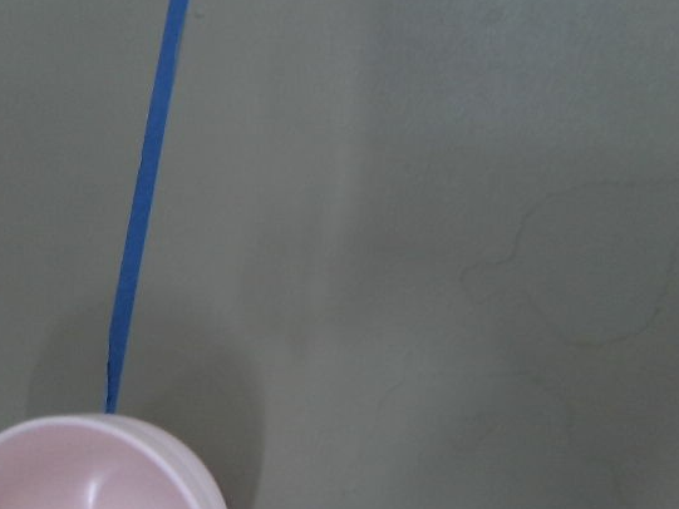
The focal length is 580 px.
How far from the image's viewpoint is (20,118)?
29.6cm

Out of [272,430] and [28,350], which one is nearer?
[272,430]

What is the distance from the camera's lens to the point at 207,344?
10.79 inches

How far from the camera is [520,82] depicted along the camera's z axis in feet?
0.817

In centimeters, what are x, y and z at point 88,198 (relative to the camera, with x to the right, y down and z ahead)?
(-12.4, -2.8, 28.8)

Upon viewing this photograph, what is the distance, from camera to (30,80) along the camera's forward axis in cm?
29.6

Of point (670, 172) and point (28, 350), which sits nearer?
point (670, 172)

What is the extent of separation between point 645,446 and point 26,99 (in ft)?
1.087

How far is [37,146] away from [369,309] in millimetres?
188

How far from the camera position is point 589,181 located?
0.243m

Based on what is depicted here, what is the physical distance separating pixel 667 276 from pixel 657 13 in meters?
0.111

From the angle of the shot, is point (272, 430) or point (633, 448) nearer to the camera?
point (633, 448)

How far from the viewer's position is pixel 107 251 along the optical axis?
28.5 cm

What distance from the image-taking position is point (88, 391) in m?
0.285

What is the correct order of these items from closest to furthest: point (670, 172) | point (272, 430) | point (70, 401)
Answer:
point (670, 172) → point (272, 430) → point (70, 401)

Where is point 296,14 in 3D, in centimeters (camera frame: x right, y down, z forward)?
(-2.0, -11.3, 26.9)

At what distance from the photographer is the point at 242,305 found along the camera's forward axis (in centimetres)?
27.1

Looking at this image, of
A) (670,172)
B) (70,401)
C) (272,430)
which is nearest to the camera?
(670,172)

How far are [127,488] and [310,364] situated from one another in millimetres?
102

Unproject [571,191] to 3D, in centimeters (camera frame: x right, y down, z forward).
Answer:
(9.9, -2.7, 24.4)

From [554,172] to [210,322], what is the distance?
169mm

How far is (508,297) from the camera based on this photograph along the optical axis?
24.8 cm

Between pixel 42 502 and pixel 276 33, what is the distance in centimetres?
23.7
